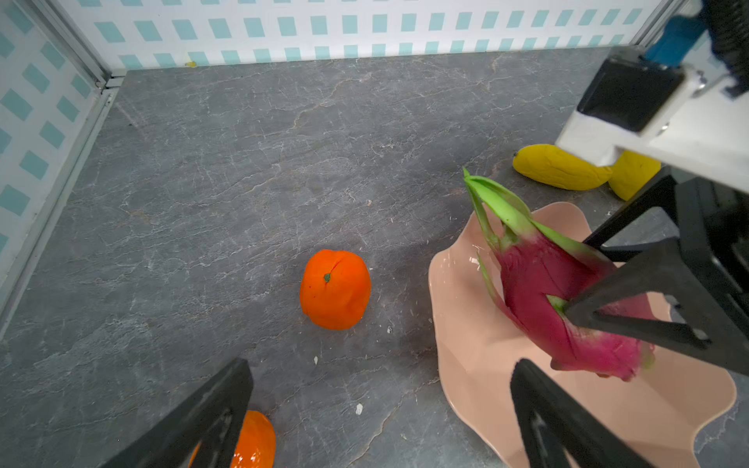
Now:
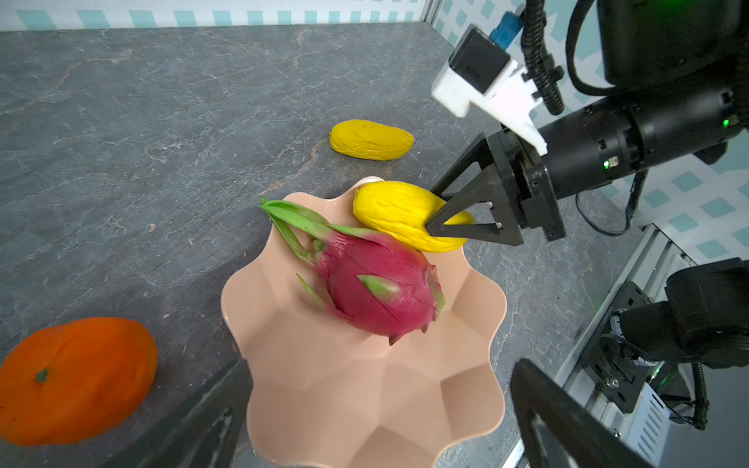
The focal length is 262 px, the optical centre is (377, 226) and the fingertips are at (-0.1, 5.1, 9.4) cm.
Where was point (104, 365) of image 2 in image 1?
[354, 285]
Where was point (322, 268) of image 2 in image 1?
[505, 258]
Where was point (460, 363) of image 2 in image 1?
[645, 432]
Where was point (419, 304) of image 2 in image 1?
[614, 360]
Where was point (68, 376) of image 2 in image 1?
[339, 284]
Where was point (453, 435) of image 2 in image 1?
out of view
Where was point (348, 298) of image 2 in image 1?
[528, 304]
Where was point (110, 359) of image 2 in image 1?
[357, 283]
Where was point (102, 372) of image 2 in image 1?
[353, 290]
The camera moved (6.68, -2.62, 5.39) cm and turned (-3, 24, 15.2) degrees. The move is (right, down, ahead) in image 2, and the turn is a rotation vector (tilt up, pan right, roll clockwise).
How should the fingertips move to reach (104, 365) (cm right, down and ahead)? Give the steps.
Match in image 1: (354, 285)
Lens distortion: small
Corrected for the turn = (354, 285) rotated by (3, -24, -15.2) degrees = (252, 297)
Shift in x = 252 - 104 = 148 px
Pixels from centre = 252 - 377 = -125 px
Depth = (focal length * move right - pixels from centre * move ahead) / shift = (262 * 6.68 - (-125) * 5.39) / 148 = (1750.16 - (-673.75)) / 148 = 2423.91 / 148 = 16.4 cm
Right of the camera: about -17.2 cm
Down from the camera: about 8.1 cm
Offset = (right, down, depth) - fingertips = (-17.2, 8.1, 16.4) - (-0.1, 5.1, 9.4) = (-17.1, 3.0, 7.0) cm
Between the fingers? no
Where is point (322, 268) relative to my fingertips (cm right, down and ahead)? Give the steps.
Match in image 1: (505, 258)
Lens distortion: small
Corrected for the turn = (505, 258) rotated by (3, -24, -15.2) degrees = (389, 224)
Shift in x = 389 - 322 = 67 px
Pixels from centre = 389 - 377 = 12 px
Depth = (focal length * move right - pixels from centre * move ahead) / shift = (262 * 6.68 - 12 * 5.39) / 67 = (1750.16 - 64.68) / 67 = 1685.48 / 67 = 25.2 cm
Right of the camera: about -5.3 cm
Down from the camera: about 3.7 cm
Offset = (right, down, depth) - fingertips = (-5.3, 3.7, 25.2) - (-0.1, 5.1, 9.4) = (-5.2, -1.4, 15.8) cm
Between the fingers? no
